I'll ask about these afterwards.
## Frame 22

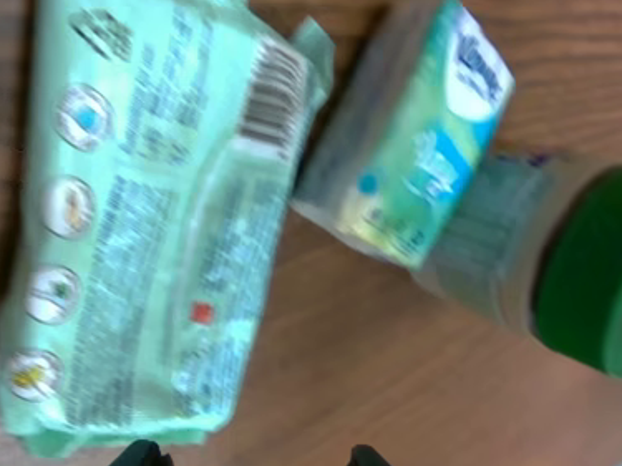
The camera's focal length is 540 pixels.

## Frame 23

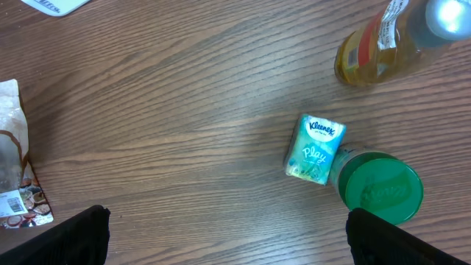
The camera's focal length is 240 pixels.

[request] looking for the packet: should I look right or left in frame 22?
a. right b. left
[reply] a
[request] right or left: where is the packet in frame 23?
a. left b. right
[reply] b
